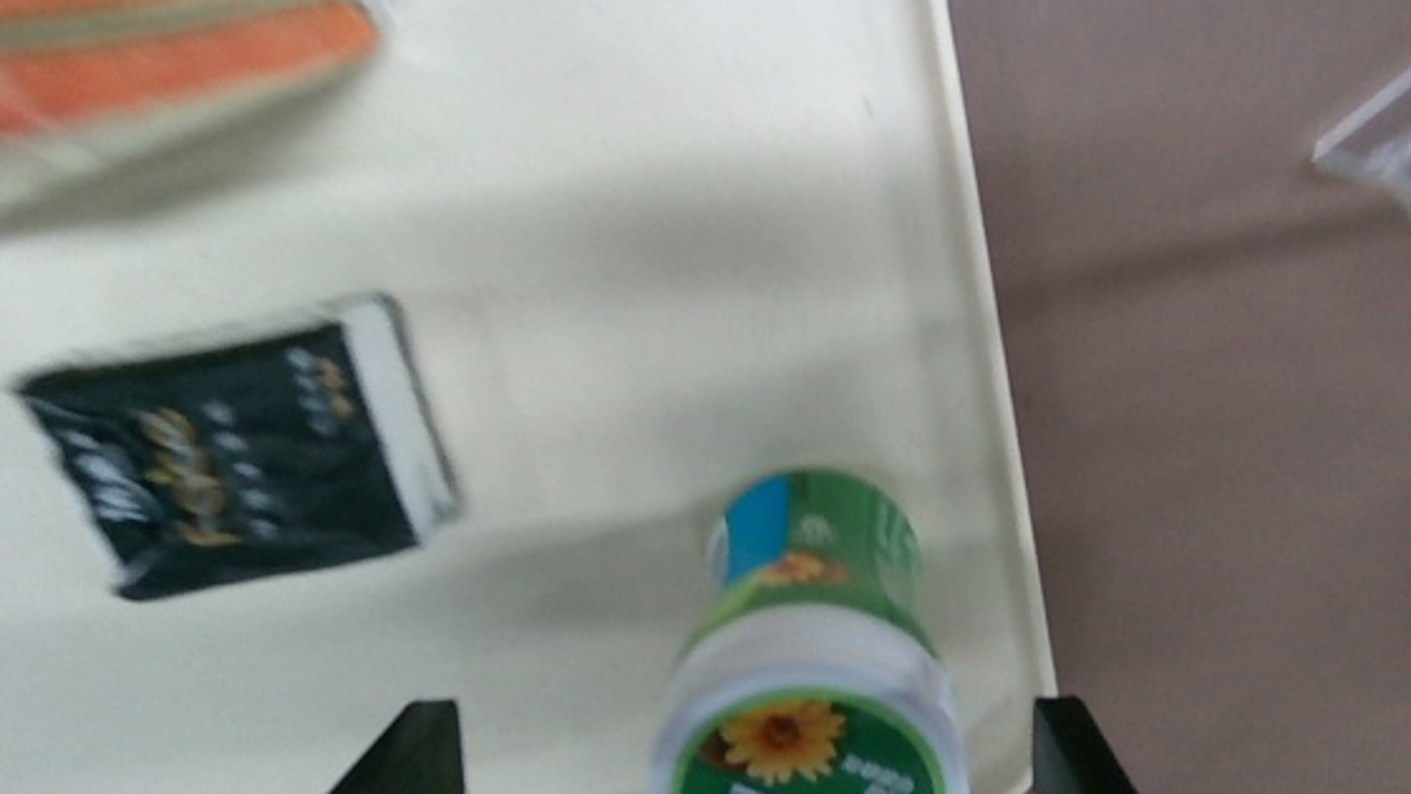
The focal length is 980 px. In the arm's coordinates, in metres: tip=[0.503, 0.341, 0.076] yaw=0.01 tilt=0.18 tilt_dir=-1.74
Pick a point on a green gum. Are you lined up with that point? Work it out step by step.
Green gum: pixel (810, 701)
Where the gripper would land: (757, 704)
Offset right in the picture: about 0.008 m
Offset up in the picture: about 0.000 m
Picture right, in the arm's axes = (cos(yaw), sin(yaw)) = (cos(0.01), sin(0.01)) = (1.000, 0.010)
Picture up, in the arm's axes = (-sin(yaw), cos(yaw)) = (-0.010, 1.000)
Move = offset right * picture right + offset up * picture up = 0.008 * (1.000, 0.010) + 0.000 * (-0.010, 1.000) = (0.008, 0.000) m
New position = tip + move = (0.503, 0.341) + (0.008, 0.000) = (0.511, 0.341) m
Distance to move = sqrt(0.008^2 + 0.000^2) = 0.008 m
Lined up (within 0.02 m)? 0.008 < 0.02, so yes
